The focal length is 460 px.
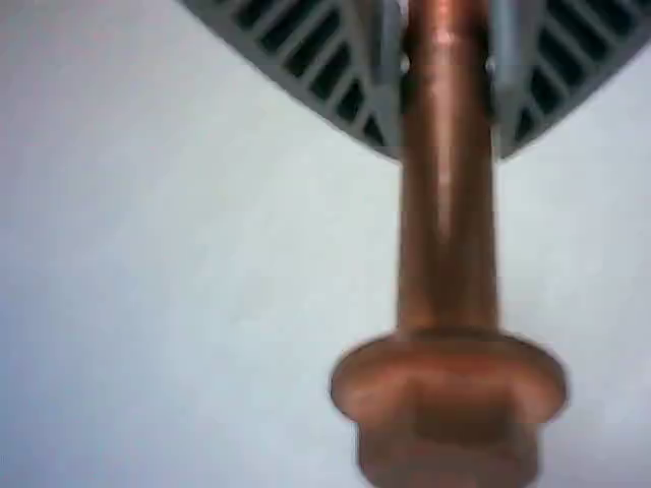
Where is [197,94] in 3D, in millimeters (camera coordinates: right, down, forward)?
(-42, -50, 152)

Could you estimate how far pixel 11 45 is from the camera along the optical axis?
0.490 feet

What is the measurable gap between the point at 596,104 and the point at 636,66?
1.5 cm

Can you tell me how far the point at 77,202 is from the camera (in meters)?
0.174

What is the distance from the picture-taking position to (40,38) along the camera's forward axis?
148 millimetres

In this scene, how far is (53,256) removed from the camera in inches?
7.33

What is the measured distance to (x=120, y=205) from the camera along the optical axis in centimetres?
17.4

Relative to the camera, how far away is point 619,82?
142 mm

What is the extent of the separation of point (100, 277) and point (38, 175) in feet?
0.149

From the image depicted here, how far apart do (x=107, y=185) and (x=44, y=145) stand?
0.025m

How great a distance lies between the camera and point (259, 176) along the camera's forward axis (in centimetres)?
16.4

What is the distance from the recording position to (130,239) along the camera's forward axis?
0.591 ft

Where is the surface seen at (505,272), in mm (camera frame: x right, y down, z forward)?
(69, 11, 176)

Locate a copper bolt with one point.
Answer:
[448, 255]

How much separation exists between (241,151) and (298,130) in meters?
0.022
